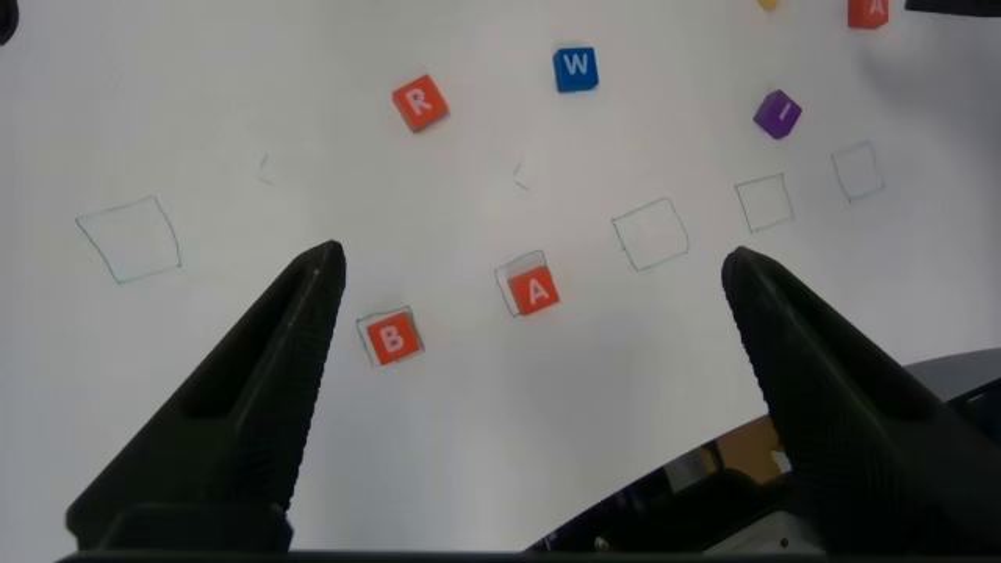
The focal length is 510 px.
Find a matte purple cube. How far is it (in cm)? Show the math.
Position in the image: (779, 110)
Edge pixels: (764, 130), (791, 100)
Span in pixels = √((791 - 764)² + (130 - 100)²) = 40 px
Actual span ≈ 3.4 cm
Distance from the camera = focal length × actual span / span in pixels = 510 × 3.4 / 40 = 43.4 cm
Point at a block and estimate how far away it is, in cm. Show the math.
Position in the image: (418, 100)
Edge pixels: (410, 84), (431, 122)
Span in pixels = √((431 - 410)² + (122 - 84)²) = 43 px
Actual span ≈ 3.1 cm
Distance from the camera = focal length × actual span / span in pixels = 510 × 3.1 / 43 = 36.8 cm
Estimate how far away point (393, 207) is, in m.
0.374
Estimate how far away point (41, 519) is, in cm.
32.1
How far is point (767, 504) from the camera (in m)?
0.454
